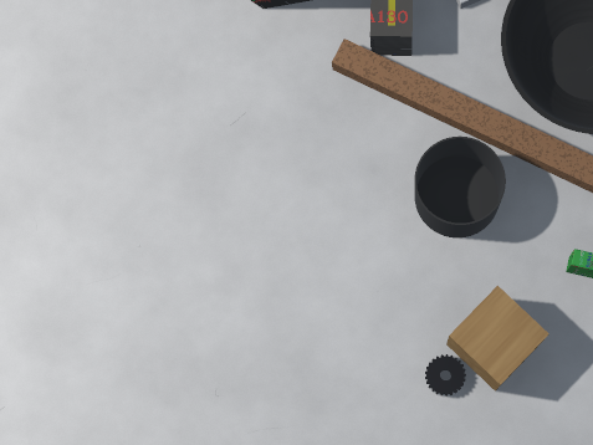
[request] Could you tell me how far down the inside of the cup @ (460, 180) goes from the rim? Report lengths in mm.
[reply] 44
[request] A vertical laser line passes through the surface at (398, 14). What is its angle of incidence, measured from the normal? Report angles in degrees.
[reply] 0
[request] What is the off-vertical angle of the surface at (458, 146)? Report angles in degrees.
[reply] 1
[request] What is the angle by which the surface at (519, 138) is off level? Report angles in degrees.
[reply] 0
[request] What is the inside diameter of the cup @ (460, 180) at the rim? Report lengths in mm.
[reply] 62
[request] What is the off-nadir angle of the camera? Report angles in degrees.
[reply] 14
